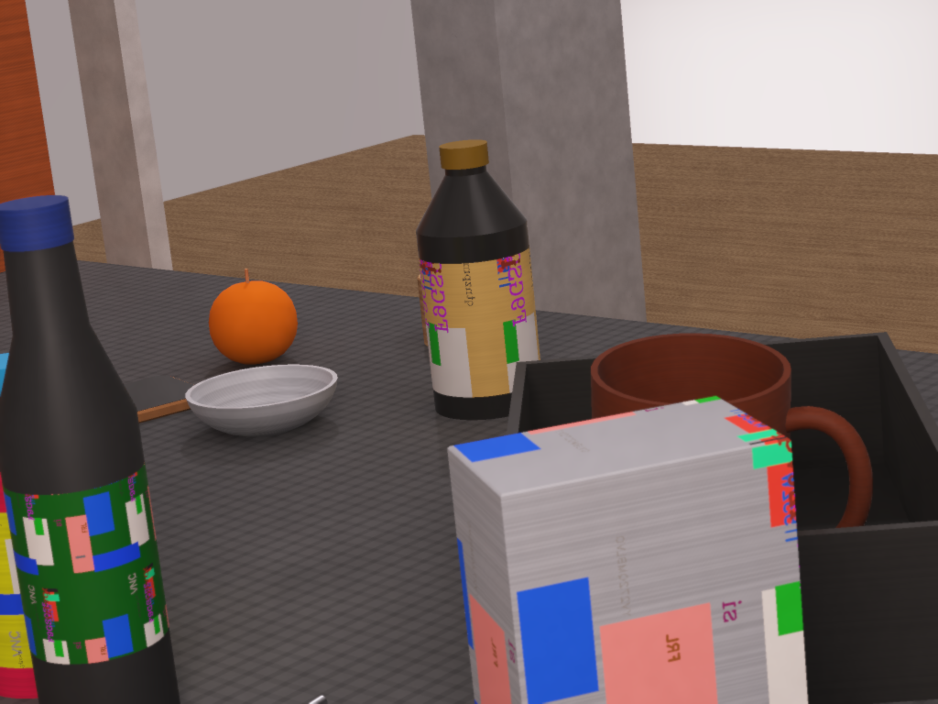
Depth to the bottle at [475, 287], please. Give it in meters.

about 1.3 m

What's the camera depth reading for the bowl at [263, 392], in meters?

about 1.4 m

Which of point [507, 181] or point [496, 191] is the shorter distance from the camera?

point [496, 191]

